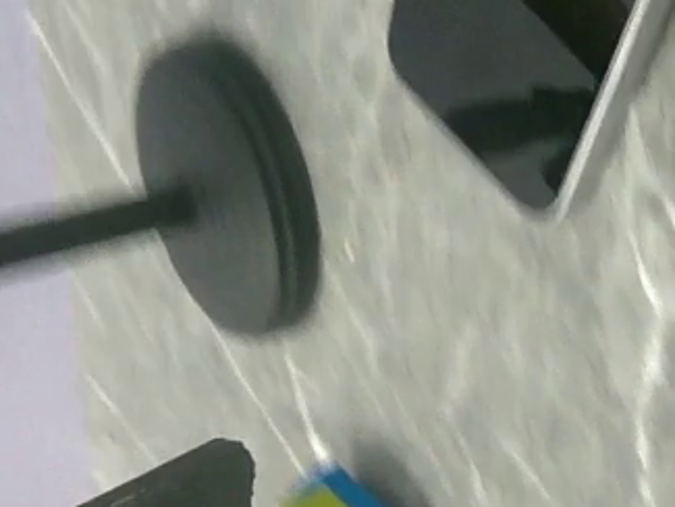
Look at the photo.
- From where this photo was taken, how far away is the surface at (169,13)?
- roughly 0.362 metres
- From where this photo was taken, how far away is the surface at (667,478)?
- roughly 0.198 metres
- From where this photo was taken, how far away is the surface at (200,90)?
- roughly 0.321 metres
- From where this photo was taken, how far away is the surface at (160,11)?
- roughly 0.368 metres
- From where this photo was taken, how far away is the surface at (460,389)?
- roughly 0.264 metres
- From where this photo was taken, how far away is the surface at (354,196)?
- roughly 0.286 metres
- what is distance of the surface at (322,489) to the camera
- roughly 0.317 metres
